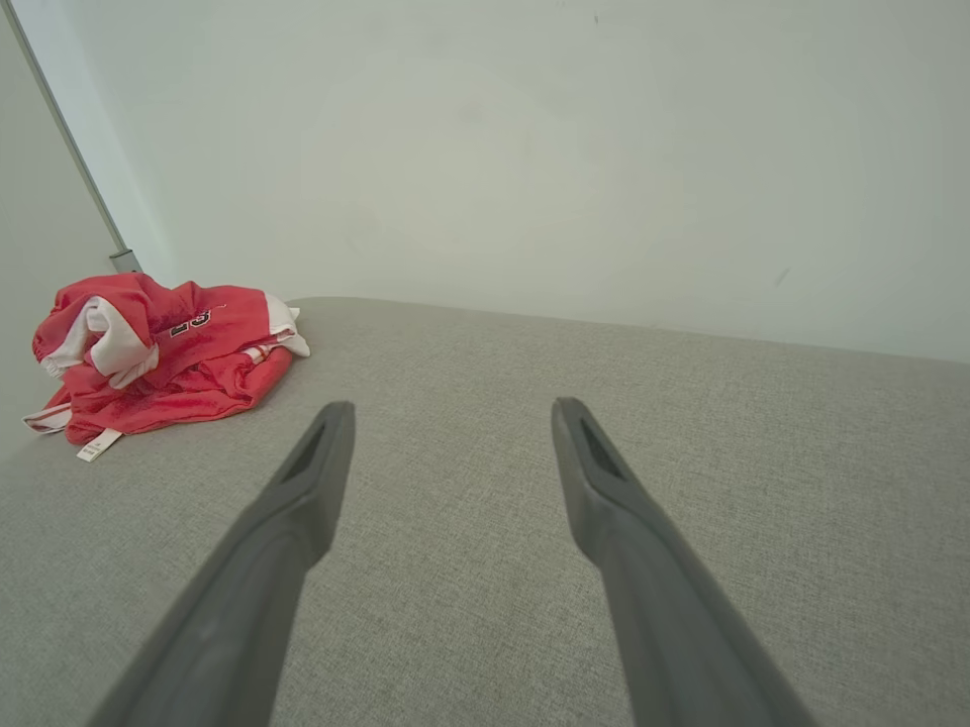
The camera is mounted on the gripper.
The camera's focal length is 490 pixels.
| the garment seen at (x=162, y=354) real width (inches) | 9.0 |
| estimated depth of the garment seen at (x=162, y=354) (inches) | 17.0 |
